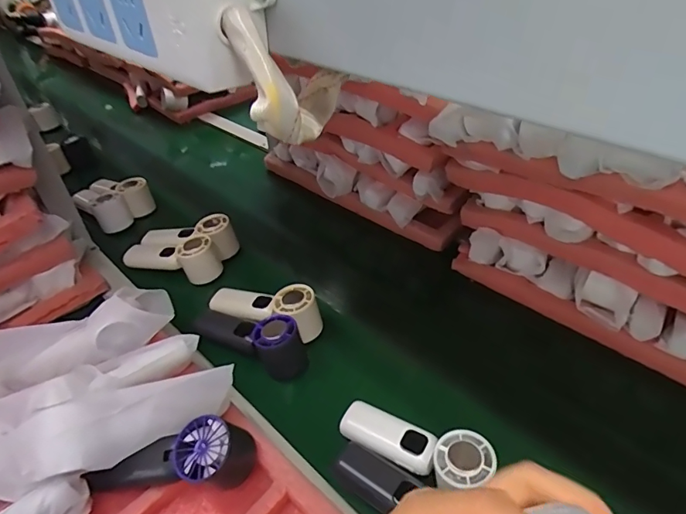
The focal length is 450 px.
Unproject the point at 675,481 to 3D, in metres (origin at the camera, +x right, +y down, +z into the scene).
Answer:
(0.434, 0.292, 0.600)

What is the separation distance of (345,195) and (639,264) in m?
0.452

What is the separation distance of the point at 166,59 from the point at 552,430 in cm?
73.3

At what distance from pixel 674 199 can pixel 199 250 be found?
0.565 m

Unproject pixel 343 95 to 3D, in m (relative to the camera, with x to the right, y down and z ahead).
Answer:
(0.002, -0.256, 0.698)

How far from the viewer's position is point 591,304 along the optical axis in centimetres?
55.2

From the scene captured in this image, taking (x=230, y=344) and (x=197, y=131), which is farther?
(x=197, y=131)

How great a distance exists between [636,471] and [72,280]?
0.837m

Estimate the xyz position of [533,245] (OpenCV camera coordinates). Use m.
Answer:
(0.254, -0.016, 0.599)

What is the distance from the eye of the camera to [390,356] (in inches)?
26.54

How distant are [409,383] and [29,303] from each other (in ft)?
1.819

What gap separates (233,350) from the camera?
0.543 m

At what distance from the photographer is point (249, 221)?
3.072 ft

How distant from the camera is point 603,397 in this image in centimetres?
65.4

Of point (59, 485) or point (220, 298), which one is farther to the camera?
point (220, 298)

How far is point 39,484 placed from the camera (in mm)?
373

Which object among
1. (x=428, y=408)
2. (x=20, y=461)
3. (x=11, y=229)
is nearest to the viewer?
(x=20, y=461)

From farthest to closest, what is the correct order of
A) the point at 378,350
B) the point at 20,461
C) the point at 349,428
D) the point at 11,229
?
the point at 378,350, the point at 11,229, the point at 349,428, the point at 20,461

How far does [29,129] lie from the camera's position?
58.0cm

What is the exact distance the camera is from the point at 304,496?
401 millimetres

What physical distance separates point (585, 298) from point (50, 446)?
57.7 cm

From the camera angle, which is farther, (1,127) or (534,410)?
(534,410)

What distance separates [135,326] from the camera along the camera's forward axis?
0.509m
